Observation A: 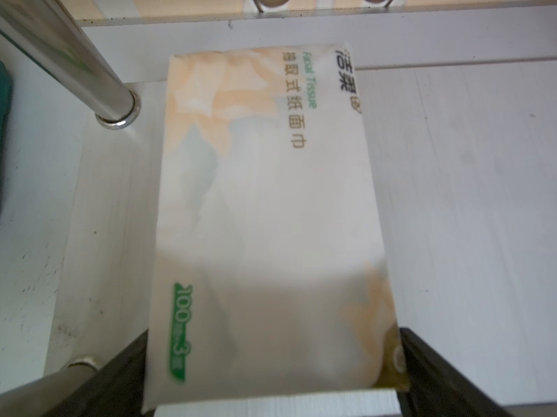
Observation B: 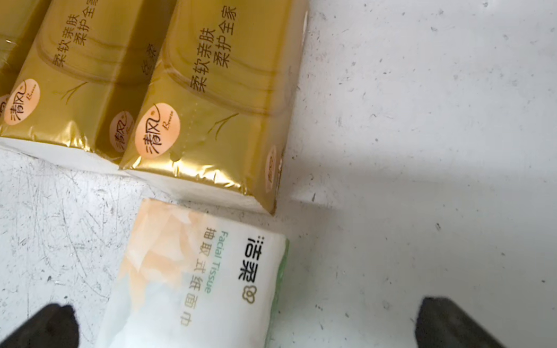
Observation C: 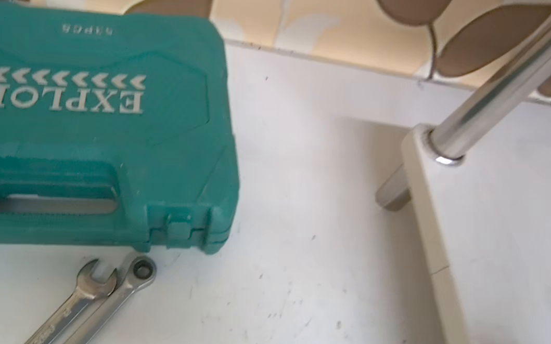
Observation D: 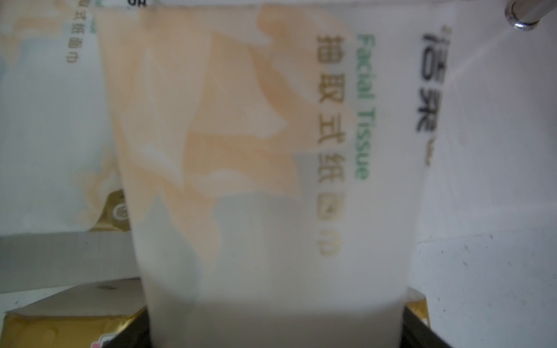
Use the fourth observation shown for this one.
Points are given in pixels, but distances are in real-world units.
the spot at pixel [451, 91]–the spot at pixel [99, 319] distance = 30 cm.
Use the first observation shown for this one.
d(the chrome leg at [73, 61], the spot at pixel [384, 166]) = 18 cm.
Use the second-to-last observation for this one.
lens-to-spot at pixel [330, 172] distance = 33 cm.
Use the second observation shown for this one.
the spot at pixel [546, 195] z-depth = 24 cm.
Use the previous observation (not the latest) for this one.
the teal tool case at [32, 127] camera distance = 20 cm.
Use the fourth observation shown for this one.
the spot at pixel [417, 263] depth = 20 cm.
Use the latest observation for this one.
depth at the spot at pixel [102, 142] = 9 cm.
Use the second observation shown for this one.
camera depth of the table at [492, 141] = 25 cm.
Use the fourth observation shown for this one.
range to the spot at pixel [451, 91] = 17 cm.
